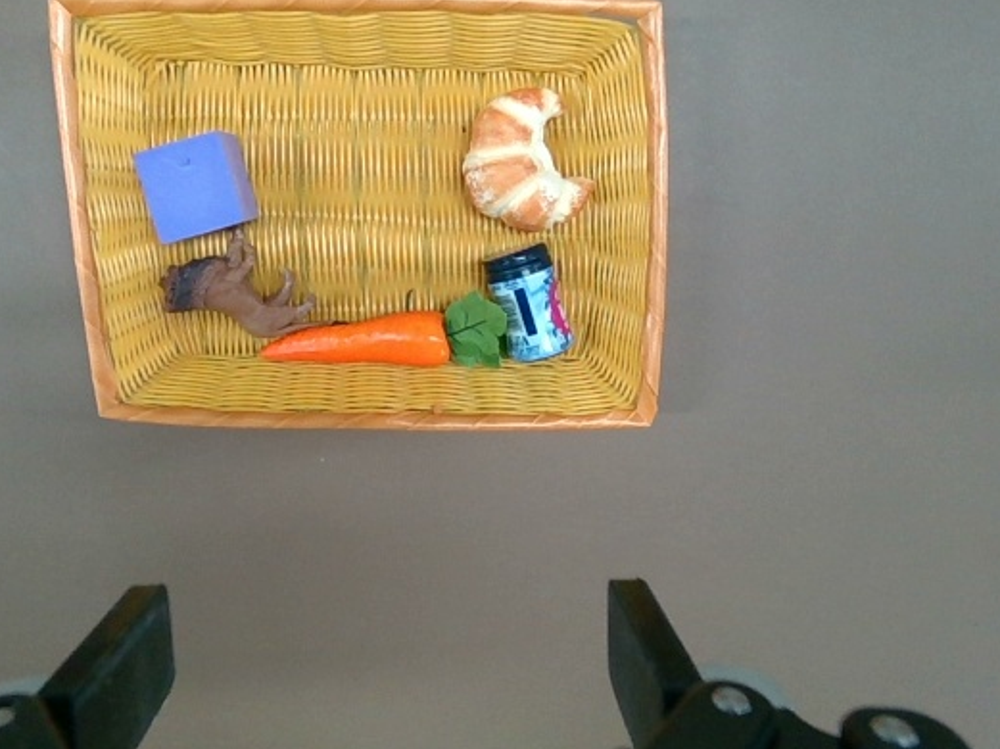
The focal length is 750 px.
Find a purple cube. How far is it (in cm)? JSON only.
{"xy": [194, 183], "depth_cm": 48.8}
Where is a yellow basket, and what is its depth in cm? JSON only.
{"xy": [85, 204], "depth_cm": 48.7}
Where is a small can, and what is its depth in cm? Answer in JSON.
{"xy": [530, 304], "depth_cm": 51.1}
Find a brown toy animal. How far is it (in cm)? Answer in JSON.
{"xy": [231, 290], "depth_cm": 53.3}
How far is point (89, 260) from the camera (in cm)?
49.1
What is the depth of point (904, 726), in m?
0.094
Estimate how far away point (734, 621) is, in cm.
60.5
